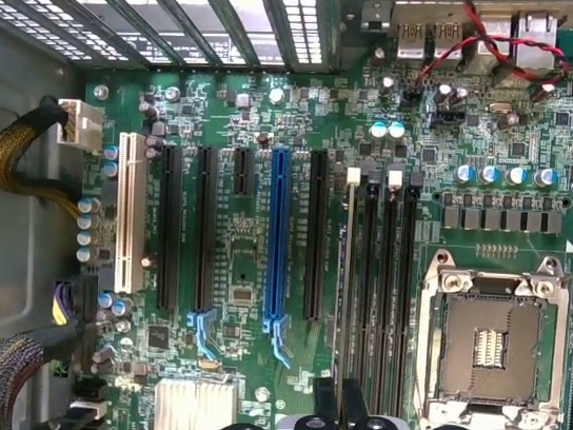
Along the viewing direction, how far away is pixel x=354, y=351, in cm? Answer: 22 centimeters
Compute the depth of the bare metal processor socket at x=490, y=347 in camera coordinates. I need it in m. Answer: 0.21 meters
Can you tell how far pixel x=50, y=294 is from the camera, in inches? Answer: 9 inches
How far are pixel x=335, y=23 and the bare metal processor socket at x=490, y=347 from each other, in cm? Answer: 18 centimeters
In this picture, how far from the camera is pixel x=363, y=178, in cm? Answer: 22 centimeters
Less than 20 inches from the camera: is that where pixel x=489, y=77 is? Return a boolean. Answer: true
